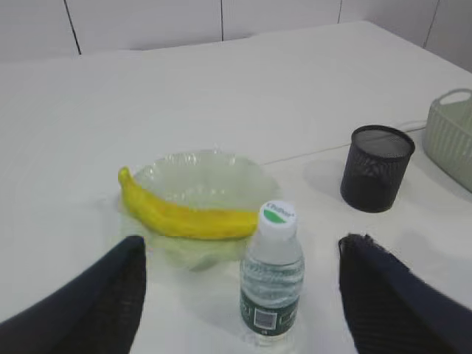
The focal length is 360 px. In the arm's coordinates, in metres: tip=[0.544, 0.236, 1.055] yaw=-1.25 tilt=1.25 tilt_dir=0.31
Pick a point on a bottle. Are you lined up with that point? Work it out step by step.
Bottle: at (273, 265)
Spot straight below the gripper: below the picture
Error right in the picture: about 0.035 m
Error up in the picture: about 0.112 m
Picture right, in the arm's axes = (cos(yaw), sin(yaw)) = (cos(-1.25), sin(-1.25)) = (0.315, -0.949)
Picture up, in the arm's axes = (-sin(yaw), cos(yaw)) = (0.949, 0.315)
Move = error right * picture right + error up * picture up = 0.035 * (0.315, -0.949) + 0.112 * (0.949, 0.315) = (0.117, 0.002) m
New position = tip + move = (0.544, 0.236) + (0.117, 0.002) = (0.661, 0.238) m
Distance to move = sqrt(0.117^2 + 0.002^2) = 0.117 m
Lined up (within 0.02 m)? 0.117 >= 0.02, so no
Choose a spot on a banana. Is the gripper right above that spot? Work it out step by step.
Banana: at (174, 220)
Spot straight below the gripper: below the picture
Error right in the picture: about -0.075 m
Error up in the picture: about 0.248 m
Picture right, in the arm's axes = (cos(yaw), sin(yaw)) = (cos(-1.25), sin(-1.25)) = (0.315, -0.949)
Picture up, in the arm's axes = (-sin(yaw), cos(yaw)) = (0.949, 0.315)
Move = error right * picture right + error up * picture up = -0.075 * (0.315, -0.949) + 0.248 * (0.949, 0.315) = (0.212, 0.149) m
New position = tip + move = (0.544, 0.236) + (0.212, 0.149) = (0.756, 0.385) m
Distance to move = sqrt(0.212^2 + 0.149^2) = 0.259 m
Lined up (within 0.02 m)? 0.259 >= 0.02, so no
